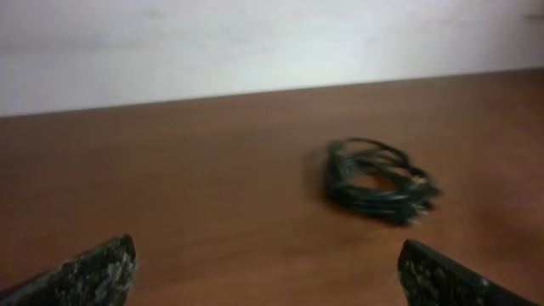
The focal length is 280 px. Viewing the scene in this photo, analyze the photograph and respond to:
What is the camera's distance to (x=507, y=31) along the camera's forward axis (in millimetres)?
694

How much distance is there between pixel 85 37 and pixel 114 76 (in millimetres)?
80

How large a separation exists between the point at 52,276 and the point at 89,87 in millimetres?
597

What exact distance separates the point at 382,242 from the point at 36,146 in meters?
0.542

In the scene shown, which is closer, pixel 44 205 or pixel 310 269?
pixel 310 269

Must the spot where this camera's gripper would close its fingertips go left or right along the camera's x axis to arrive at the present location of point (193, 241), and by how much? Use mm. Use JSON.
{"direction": "left", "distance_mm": 86}

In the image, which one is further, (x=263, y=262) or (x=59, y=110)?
(x=59, y=110)

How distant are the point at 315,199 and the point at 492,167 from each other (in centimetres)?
28.3

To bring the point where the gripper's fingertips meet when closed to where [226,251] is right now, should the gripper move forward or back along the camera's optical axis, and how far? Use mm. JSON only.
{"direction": "forward", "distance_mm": 198}

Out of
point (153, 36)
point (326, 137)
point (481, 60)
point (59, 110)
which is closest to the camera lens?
point (326, 137)

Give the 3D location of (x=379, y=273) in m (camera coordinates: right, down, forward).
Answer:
(0.106, 0.119, 0.273)

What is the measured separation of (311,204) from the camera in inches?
13.75

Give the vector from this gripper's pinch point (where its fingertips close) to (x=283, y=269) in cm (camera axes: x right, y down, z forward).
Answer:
(1.2, 8.2, 18.2)

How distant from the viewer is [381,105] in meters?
0.579

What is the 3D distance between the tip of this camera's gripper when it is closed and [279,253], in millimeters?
209

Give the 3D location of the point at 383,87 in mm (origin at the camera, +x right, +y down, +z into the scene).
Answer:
(267, -160, 660)

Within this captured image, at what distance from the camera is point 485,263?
281 millimetres

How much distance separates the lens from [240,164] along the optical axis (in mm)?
416

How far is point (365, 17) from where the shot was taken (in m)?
0.589

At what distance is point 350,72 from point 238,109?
29.3 centimetres

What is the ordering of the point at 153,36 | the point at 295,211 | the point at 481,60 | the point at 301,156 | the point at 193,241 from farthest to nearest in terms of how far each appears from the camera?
the point at 481,60
the point at 153,36
the point at 301,156
the point at 295,211
the point at 193,241

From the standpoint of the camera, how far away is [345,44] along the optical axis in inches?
24.22

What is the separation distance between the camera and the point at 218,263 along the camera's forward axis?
0.281 meters

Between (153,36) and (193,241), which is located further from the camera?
(153,36)

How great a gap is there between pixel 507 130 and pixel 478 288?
58.3 cm

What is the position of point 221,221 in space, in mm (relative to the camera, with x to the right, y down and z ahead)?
(-61, 80, 327)

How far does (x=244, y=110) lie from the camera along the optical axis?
56.0 cm
